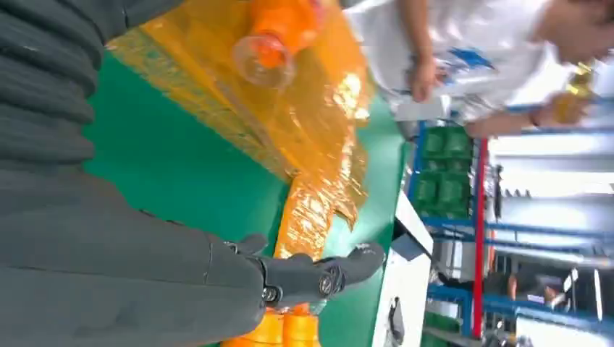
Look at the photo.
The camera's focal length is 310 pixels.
What's the depth of pixel <276, 330> in this frame (millimeters)? A rough figure will do. Digits only.
315
Let me know the depth of pixel <138, 38>. Give it in millimeters. A rough figure will do. Digits only.
222
What is the depth value of pixel <101, 142> (millimeters)? A rough figure will do. Digits only.
214
am i right that pixel <310, 324> is further from camera than pixel <177, 40>
yep
How far is pixel <342, 23> from where the picture was taken (millimeters)? A rough figure will do. Digits only.
449
How far does the camera sit from pixel <322, 56> (millimeters)? A rough figure will do. Digits only.
416
Determine the distance from pixel <177, 40> to pixel <276, 330>. Give it in millimeters. A rough figure will do. Digits only.
283
How distant is pixel <342, 23> from pixel <138, 38> (millimeters)? A rough figure will do. Digits only.
310
